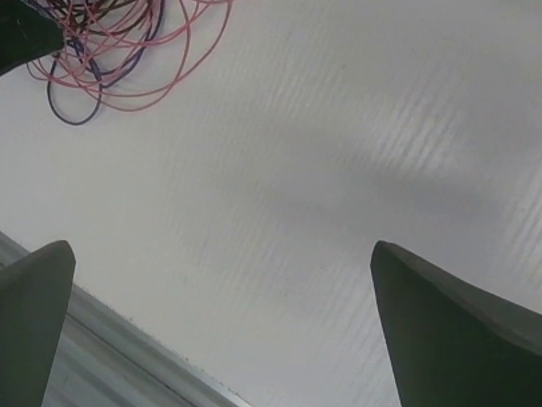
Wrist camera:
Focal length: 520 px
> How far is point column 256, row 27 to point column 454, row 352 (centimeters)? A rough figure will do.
22 centimetres
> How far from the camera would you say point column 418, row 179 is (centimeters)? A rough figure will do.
26 centimetres
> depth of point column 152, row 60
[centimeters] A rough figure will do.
30 centimetres
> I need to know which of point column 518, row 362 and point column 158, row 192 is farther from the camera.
point column 158, row 192
